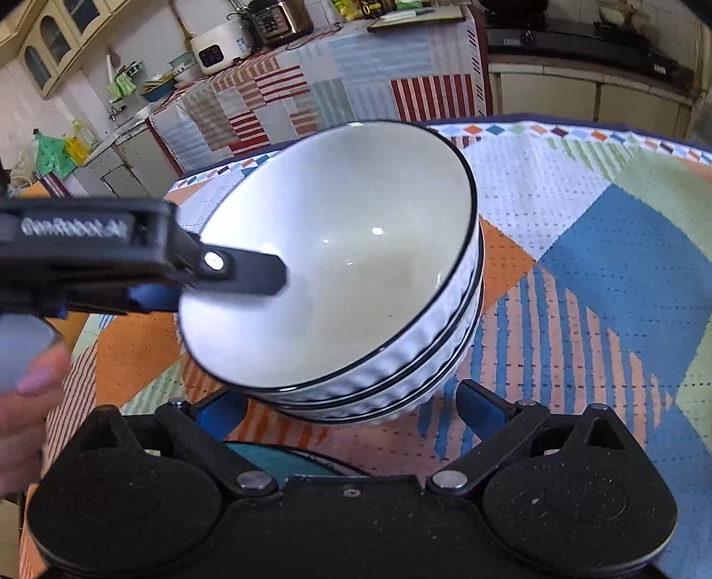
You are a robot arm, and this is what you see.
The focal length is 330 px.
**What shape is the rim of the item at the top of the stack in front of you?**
Its rim is round.

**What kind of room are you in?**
A kitchen

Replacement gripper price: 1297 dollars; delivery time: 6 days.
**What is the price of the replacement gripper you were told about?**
The replacement gripper costs 1297 dollars.

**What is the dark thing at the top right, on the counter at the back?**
It is a stove.

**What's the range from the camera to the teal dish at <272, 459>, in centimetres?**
About 12.0 cm.

